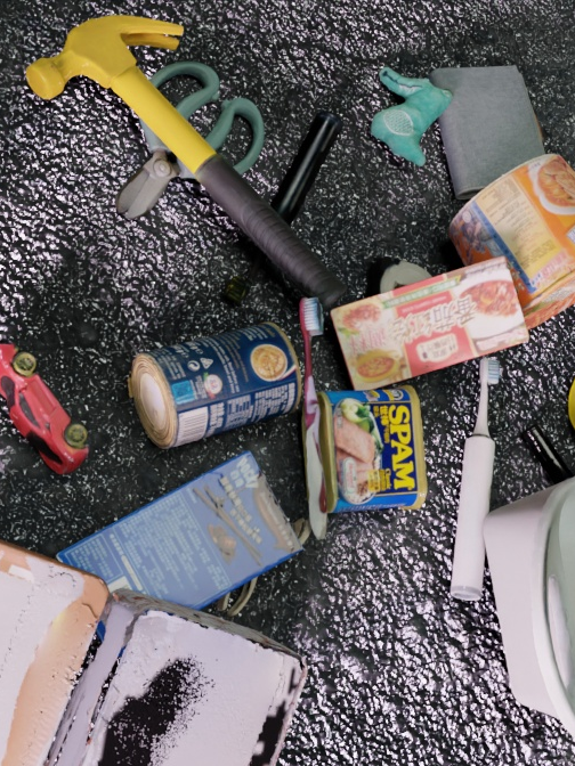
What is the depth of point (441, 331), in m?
0.864
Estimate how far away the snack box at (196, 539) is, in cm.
75.6
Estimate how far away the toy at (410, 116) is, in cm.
98.3
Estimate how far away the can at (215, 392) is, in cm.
79.7
